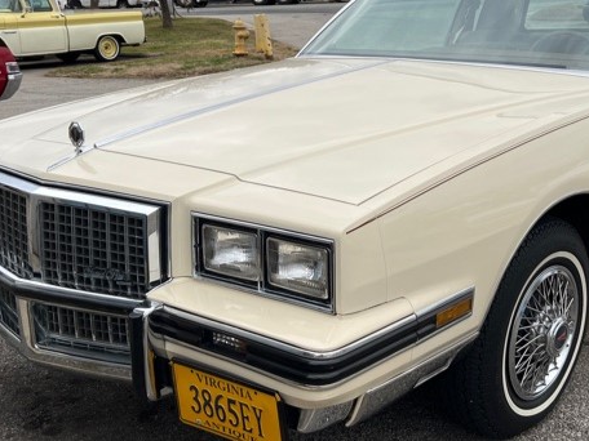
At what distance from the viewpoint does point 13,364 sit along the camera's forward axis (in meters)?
3.51

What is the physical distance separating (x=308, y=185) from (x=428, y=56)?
1.68 m

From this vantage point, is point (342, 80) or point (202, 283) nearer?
point (202, 283)

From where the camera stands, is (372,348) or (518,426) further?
(518,426)

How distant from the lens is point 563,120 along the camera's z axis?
270 centimetres

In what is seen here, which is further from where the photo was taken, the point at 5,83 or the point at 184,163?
the point at 5,83

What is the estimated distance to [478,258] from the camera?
90.9 inches

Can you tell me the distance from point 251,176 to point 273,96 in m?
0.87

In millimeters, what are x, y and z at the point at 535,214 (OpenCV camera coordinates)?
(709, -17, 2501)

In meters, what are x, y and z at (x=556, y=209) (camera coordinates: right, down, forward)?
(0.87, -0.04, 2.81)

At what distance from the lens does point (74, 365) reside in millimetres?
2498

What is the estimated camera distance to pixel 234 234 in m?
2.19

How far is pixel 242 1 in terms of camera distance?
41.9 meters

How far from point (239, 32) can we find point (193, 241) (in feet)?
45.3

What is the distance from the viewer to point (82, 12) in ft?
55.5

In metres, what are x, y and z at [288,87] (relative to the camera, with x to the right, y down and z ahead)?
(-0.02, -0.50, 3.26)

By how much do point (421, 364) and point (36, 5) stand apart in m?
15.3

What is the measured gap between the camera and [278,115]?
284 cm

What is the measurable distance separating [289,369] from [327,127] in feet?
3.03

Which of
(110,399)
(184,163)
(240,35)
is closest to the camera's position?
(184,163)

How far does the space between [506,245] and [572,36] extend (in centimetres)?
146

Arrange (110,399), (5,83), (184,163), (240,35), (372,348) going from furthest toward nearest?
(240,35), (5,83), (110,399), (184,163), (372,348)

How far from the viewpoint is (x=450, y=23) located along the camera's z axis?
3.78m
